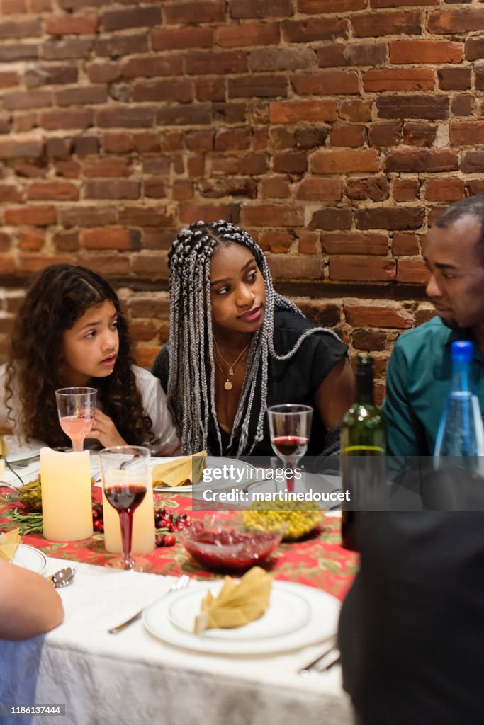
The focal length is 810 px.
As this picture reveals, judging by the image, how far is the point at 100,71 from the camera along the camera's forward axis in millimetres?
2961

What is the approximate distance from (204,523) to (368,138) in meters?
1.73

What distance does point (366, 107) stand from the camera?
8.66 feet

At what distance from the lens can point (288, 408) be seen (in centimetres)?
147

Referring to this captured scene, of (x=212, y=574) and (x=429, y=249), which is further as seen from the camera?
(x=429, y=249)

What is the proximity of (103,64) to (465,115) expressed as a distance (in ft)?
4.32

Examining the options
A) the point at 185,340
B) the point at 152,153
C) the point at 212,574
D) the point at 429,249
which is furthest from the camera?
the point at 152,153

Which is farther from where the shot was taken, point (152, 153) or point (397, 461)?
point (152, 153)

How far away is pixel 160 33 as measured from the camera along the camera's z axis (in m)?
2.85

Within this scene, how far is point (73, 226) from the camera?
3.07m

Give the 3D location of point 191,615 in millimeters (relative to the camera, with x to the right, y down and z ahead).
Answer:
(-67, 340, 1082)

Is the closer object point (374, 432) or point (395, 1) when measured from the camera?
point (374, 432)

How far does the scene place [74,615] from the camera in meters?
1.12

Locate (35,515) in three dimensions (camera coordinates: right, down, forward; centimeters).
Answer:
(-40, 29, 155)

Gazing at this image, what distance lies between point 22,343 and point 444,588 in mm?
1871

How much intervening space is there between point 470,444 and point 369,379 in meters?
0.19

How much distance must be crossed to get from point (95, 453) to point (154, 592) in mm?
859

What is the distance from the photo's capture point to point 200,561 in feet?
4.18

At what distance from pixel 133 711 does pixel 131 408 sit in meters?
1.28

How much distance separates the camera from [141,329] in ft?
9.90

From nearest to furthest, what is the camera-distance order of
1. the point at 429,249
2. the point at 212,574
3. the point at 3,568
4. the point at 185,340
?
1. the point at 3,568
2. the point at 212,574
3. the point at 429,249
4. the point at 185,340

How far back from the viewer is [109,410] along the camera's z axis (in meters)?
2.26

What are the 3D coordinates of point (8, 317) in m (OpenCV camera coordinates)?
(-0.92, -0.18, 3.18)
